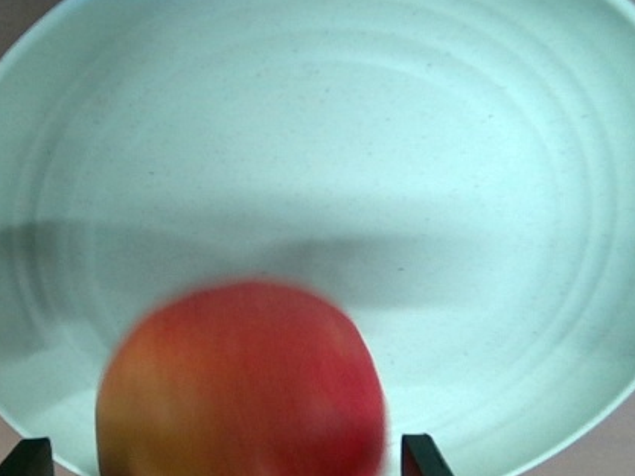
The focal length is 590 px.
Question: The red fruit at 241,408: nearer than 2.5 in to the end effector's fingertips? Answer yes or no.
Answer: Yes

